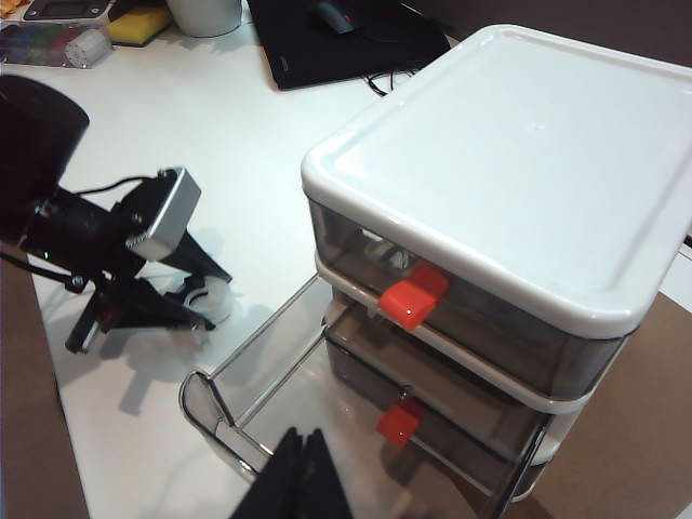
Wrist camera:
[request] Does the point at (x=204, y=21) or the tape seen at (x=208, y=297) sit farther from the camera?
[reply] the point at (x=204, y=21)
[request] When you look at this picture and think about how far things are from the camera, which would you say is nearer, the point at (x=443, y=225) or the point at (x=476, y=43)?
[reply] the point at (x=443, y=225)
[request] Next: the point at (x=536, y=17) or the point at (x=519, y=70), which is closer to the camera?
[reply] the point at (x=519, y=70)
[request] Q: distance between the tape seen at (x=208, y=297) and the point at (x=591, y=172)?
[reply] 34.5 centimeters
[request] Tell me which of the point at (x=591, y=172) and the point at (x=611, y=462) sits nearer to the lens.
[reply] the point at (x=591, y=172)
